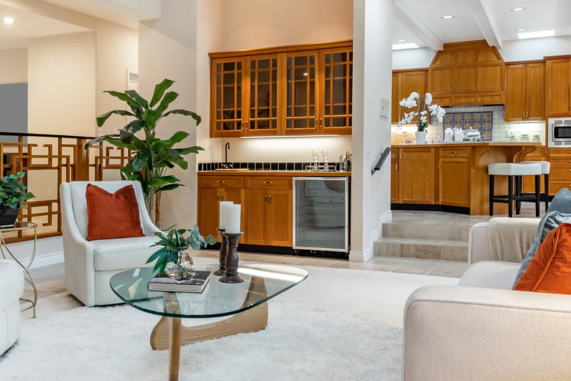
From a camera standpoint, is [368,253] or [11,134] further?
[368,253]

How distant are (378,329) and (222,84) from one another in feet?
13.5

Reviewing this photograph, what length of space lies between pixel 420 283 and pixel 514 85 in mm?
5994

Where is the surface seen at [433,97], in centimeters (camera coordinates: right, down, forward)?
(235, -151, 1019)

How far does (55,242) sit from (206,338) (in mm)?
3372

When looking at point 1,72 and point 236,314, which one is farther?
point 1,72

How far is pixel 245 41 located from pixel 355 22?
1599 millimetres

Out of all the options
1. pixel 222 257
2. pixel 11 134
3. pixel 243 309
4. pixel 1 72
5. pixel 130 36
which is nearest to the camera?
pixel 243 309

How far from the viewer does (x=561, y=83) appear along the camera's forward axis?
979 cm

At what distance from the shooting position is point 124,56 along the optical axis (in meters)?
7.67

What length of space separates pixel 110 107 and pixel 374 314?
17.0ft

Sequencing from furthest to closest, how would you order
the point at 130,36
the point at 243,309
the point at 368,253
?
the point at 130,36, the point at 368,253, the point at 243,309

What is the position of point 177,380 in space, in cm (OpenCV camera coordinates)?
(-46, 80, 256)

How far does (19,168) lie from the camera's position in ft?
18.2

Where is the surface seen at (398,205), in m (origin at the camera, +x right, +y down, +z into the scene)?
(1.63, 0.22, 9.34)

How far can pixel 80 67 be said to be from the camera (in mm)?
8577

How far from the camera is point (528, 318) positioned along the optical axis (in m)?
1.64

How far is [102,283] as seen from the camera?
398 centimetres

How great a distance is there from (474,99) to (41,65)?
265 inches

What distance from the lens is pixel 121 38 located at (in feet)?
25.2

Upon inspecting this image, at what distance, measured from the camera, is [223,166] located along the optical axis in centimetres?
720

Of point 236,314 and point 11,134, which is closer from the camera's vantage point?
point 236,314

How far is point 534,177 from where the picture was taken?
949cm
